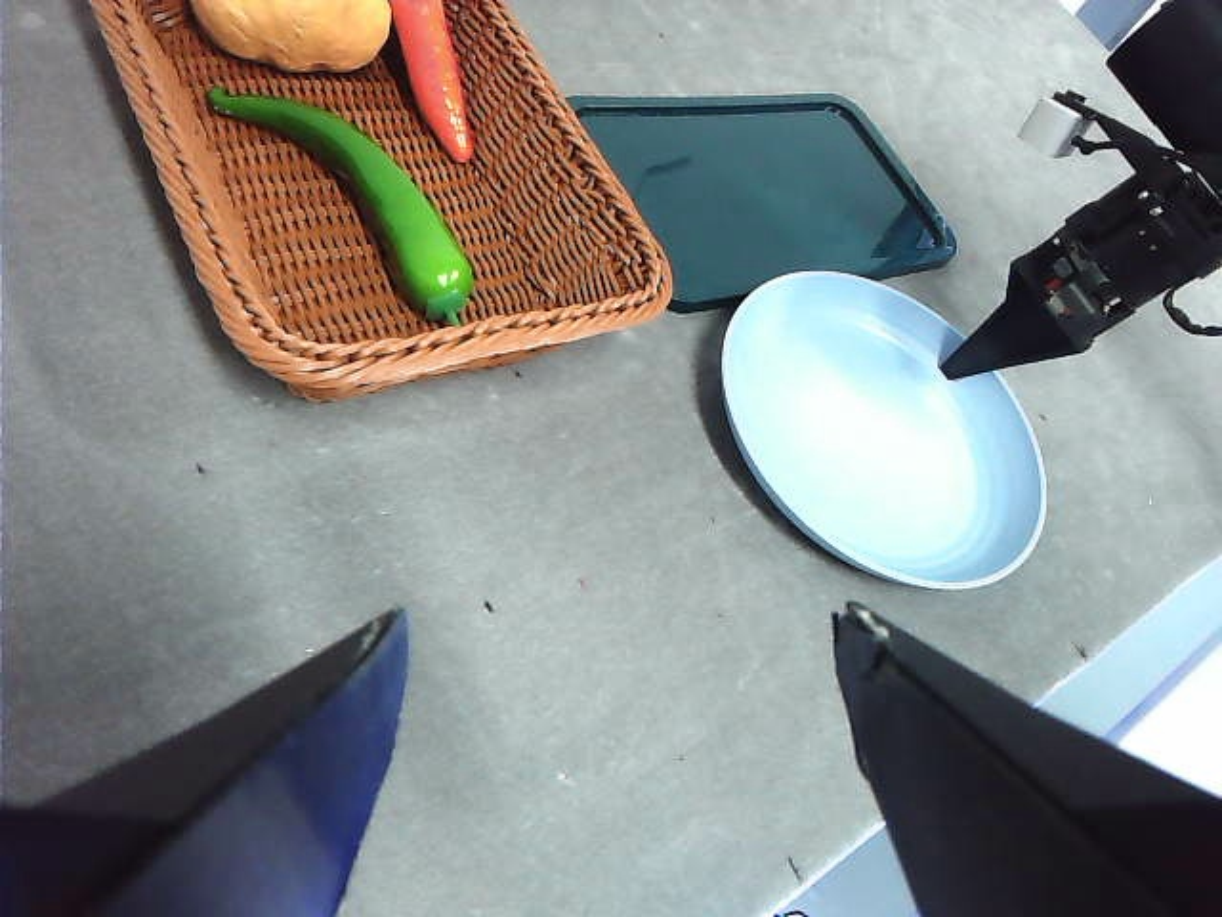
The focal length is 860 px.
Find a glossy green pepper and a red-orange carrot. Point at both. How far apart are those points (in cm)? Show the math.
Glossy green pepper: at (365, 191), depth ≈ 39.4 cm
Red-orange carrot: at (438, 79), depth ≈ 44.8 cm
Difference in the image plane ≈ 7.7 cm
Depth difference = 44.8 - 39.4 = 5.4 cm
Distance = √(difference in the image plane² + depth difference²) = √(7.7² + 5.4²) = 9.4 cm
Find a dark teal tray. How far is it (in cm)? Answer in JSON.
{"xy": [764, 184], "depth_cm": 56.3}
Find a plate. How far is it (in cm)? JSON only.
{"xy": [881, 442], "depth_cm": 48.3}
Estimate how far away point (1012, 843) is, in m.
0.09
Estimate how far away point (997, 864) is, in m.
0.09
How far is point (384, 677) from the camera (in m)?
0.12
